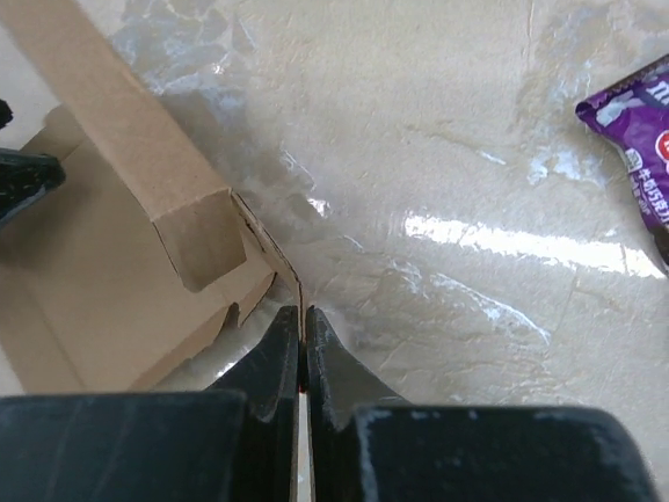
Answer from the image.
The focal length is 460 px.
Scanning the photo from its right edge to its left, does the centre come after or before the small purple packet near (628, 111)?

After.

Would shoving the plain brown cardboard box near (91, 308) rightward bring it closer to the middle of the picture?

Yes.

Suppose the small purple packet near (628, 111) gets bumped leftward in the photo. Does that move it toward the centre?

Yes.

